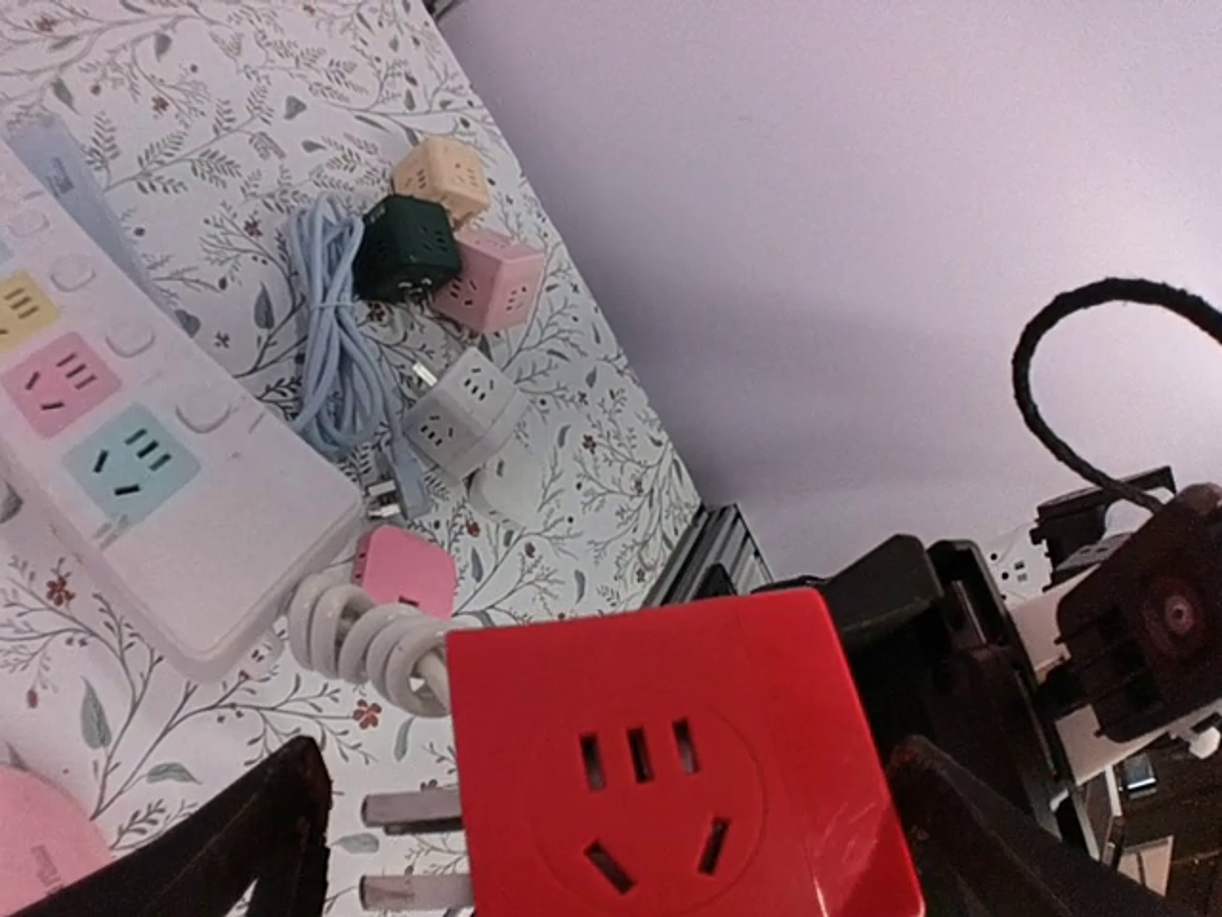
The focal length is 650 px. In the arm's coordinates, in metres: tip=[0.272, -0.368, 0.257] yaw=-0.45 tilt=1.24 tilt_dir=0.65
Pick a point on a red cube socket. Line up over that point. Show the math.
Red cube socket: at (663, 763)
Going straight down, the gripper lands at: (607, 786)
Error right in the picture ~ -0.011 m (measured in the arm's xy plane; from this camera angle, the point appears right of the landing spot)
Error up in the picture ~ 0.002 m
Picture right, in the arm's axes = (cos(yaw), sin(yaw)) = (cos(-0.45), sin(-0.45)) = (0.900, -0.435)
Picture up, in the arm's axes = (-sin(yaw), cos(yaw)) = (0.435, 0.900)
Move = error right * picture right + error up * picture up = -0.011 * (0.900, -0.435) + 0.002 * (0.435, 0.900) = (-0.009, 0.007) m
New position = tip + move = (0.272, -0.368) + (-0.009, 0.007) = (0.263, -0.361) m
Length of the move = sqrt((-0.009)**2 + 0.007**2) = 0.011 m
Lined up before moving (within 0.02 m)? 0.011 < 0.02, so yes
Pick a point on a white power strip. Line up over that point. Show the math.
White power strip: at (197, 507)
Going straight down, the gripper lands at: (607, 786)
Error right in the picture ~ -0.040 m
Error up in the picture ~ 0.069 m
Picture right, in the arm's axes = (cos(yaw), sin(yaw)) = (cos(-0.45), sin(-0.45)) = (0.900, -0.435)
Picture up, in the arm's axes = (-sin(yaw), cos(yaw)) = (0.435, 0.900)
Move = error right * picture right + error up * picture up = -0.040 * (0.900, -0.435) + 0.069 * (0.435, 0.900) = (-0.006, 0.080) m
New position = tip + move = (0.272, -0.368) + (-0.006, 0.080) = (0.266, -0.288) m
Length of the move = sqrt((-0.006)**2 + 0.080**2) = 0.080 m
Lined up before moving (within 0.02 m)? 0.080 >= 0.02, so no
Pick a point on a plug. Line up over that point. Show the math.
Plug: at (464, 419)
Going straight down, the gripper lands at: (607, 786)
Error right in the picture ~ 0.117 m (measured in the arm's xy plane; from this camera angle, the point appears left of the landing spot)
Error up in the picture ~ 0.220 m
Picture right, in the arm's axes = (cos(yaw), sin(yaw)) = (cos(-0.45), sin(-0.45)) = (0.900, -0.435)
Picture up, in the arm's axes = (-sin(yaw), cos(yaw)) = (0.435, 0.900)
Move = error right * picture right + error up * picture up = 0.117 * (0.900, -0.435) + 0.220 * (0.435, 0.900) = (0.201, 0.147) m
New position = tip + move = (0.272, -0.368) + (0.201, 0.147) = (0.473, -0.221) m
Length of the move = sqrt(0.201**2 + 0.147**2) = 0.249 m
Lined up before moving (within 0.02 m)? 0.249 >= 0.02, so no
